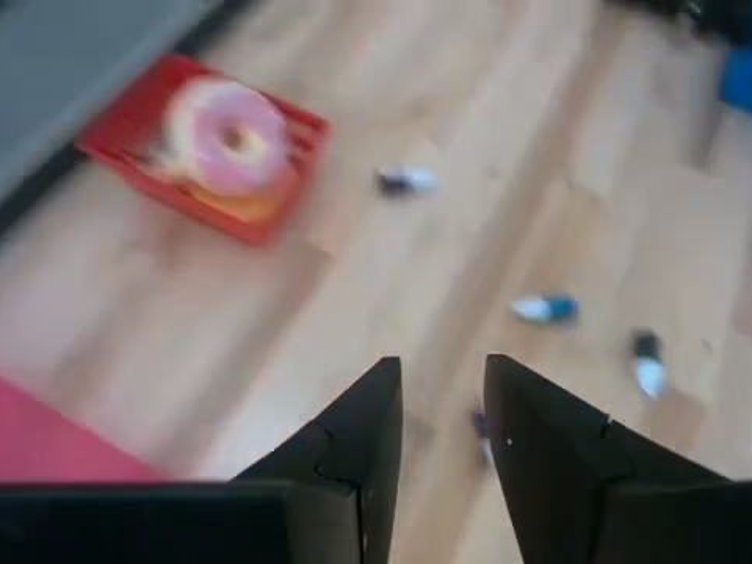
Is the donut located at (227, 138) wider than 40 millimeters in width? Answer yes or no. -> yes
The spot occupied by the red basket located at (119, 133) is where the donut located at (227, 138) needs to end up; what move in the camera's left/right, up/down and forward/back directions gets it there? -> 91 millimeters left, 11 millimeters up and 23 millimeters forward
